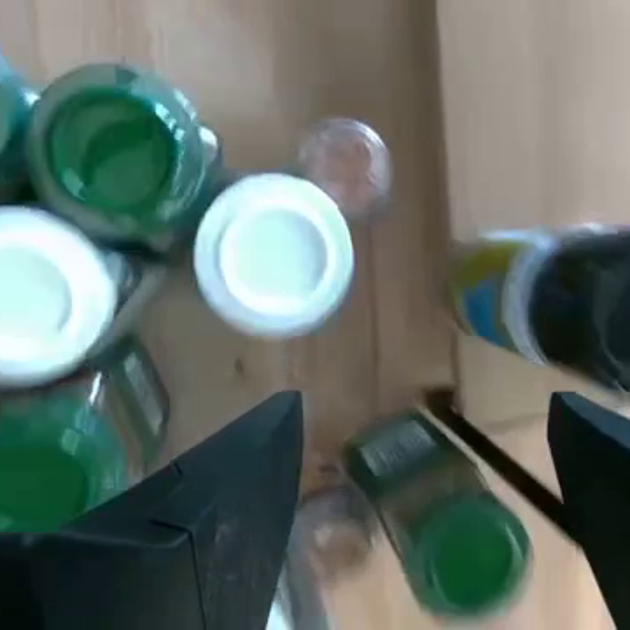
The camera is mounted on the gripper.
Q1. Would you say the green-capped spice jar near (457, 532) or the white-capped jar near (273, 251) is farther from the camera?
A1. green-capped spice jar

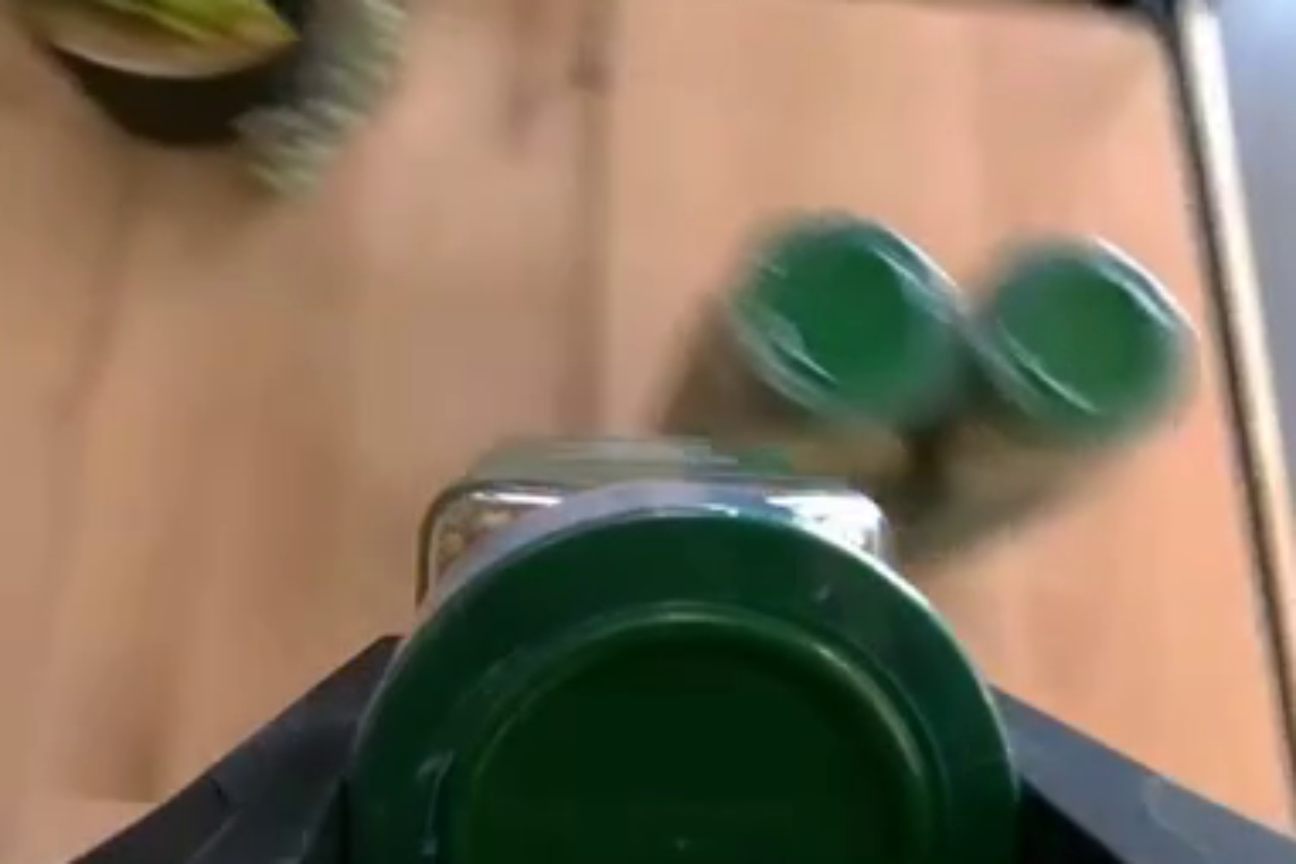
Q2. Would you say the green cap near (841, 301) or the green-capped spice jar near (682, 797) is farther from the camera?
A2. green cap

